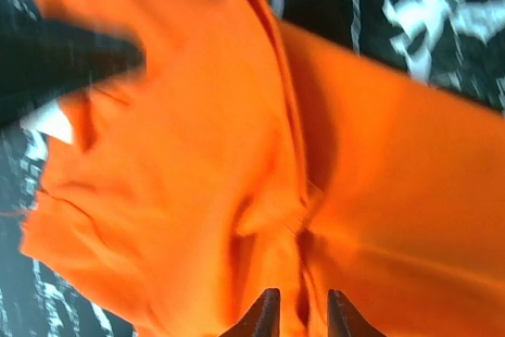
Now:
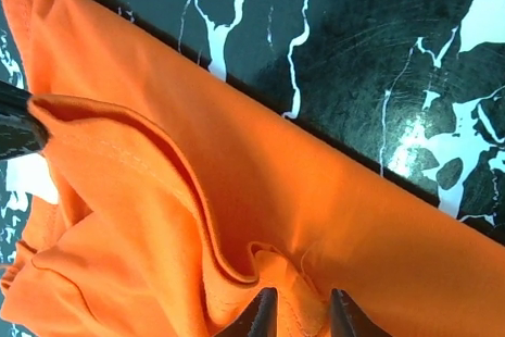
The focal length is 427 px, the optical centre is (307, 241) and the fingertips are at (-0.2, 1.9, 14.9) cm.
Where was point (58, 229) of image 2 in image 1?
[74, 166]
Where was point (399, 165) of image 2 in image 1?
[372, 44]
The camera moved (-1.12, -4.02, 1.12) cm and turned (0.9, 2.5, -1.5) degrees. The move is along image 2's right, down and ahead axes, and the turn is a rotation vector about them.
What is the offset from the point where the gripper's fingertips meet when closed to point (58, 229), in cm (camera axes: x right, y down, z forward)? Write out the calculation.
Same point in image 1: (74, 166)
Lens distortion: small
Without the rotation = (74, 166) rotated by (-0.9, -2.5, 1.5) degrees = (52, 165)
Parallax in y = 165 - 229 = -64 px
Pixels from centre = 165 - 241 = -76 px
Depth = (focal length · move down - pixels from centre · move ahead) / parallax = (427 · (-4.02) - (-76) · 1.12) / (-64) = (-1716.54 - (-85.12)) / (-64) = -1631.42 / (-64) = 25.5 cm
Right of the camera ≈ -15.1 cm
Down from the camera ≈ -0.7 cm
Offset = (right, down, depth) - fingertips = (-15.1, -0.7, 25.5) - (-0.2, 1.9, 14.9) = (-14.9, -2.6, 10.6) cm
If I closed now, would that point be between the fingertips? no
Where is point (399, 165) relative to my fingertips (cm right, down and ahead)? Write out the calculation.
Same point in image 1: (372, 44)
Lens distortion: small
Without the rotation = (372, 44) rotated by (-0.9, -2.5, 1.5) degrees = (358, 55)
Parallax in y = 55 - 165 = -110 px
Pixels from centre = 55 - 241 = -186 px
Depth = (focal length · move down - pixels from centre · move ahead) / parallax = (427 · (-4.02) - (-186) · 1.12) / (-110) = (-1716.54 - (-208.32)) / (-110) = -1508.22 / (-110) = 13.7 cm
Right of the camera = (x - centre x) · depth / focal length = (399 - 307) · 13.7 / 427 = 3.0 cm
Down from the camera = (y - centre y) · depth / focal length = (165 - 241) · 13.7 / 427 = -2.4 cm
Offset = (right, down, depth) - fingertips = (3.0, -2.4, 13.7) - (-0.2, 1.9, 14.9) = (3.2, -4.3, -1.2) cm
If I closed now, would that point be between the fingertips? no
